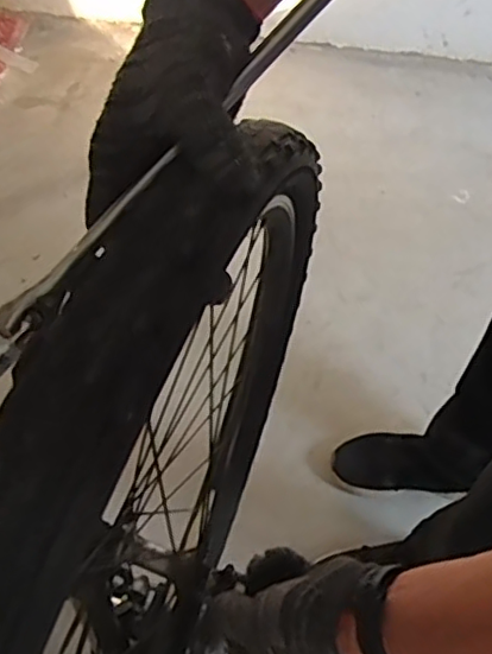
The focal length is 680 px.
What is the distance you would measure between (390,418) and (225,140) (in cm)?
104.6

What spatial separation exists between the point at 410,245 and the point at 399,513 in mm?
536

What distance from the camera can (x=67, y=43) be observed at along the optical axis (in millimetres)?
1657

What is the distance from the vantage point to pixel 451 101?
5.122ft

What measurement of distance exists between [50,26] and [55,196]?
0.531 metres

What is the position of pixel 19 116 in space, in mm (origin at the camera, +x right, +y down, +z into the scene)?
(-538, -500, 1555)

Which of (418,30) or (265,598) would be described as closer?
(265,598)

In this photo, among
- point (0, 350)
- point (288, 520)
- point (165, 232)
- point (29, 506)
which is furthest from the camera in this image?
point (288, 520)

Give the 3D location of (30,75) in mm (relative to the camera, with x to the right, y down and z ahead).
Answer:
(-534, -623, 1609)

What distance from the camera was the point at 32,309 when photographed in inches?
12.42

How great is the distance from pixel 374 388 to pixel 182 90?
1058 millimetres

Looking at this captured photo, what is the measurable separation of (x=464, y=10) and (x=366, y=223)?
0.556 meters

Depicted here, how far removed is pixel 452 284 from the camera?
1.355m

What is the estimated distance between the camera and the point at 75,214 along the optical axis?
1459 millimetres

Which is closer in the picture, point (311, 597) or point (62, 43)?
point (311, 597)

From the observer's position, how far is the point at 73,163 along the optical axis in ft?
4.895

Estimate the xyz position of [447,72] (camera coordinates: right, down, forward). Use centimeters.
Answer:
(49.3, -62.2, 159.2)

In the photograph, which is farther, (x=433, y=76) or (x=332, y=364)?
(x=433, y=76)

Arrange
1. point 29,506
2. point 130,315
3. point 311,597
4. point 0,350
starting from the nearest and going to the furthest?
point 29,506
point 130,315
point 0,350
point 311,597

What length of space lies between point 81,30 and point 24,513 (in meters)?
1.717

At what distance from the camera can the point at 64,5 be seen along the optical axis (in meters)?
1.796

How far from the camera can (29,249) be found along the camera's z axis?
1419 mm

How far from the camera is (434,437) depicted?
3.777ft
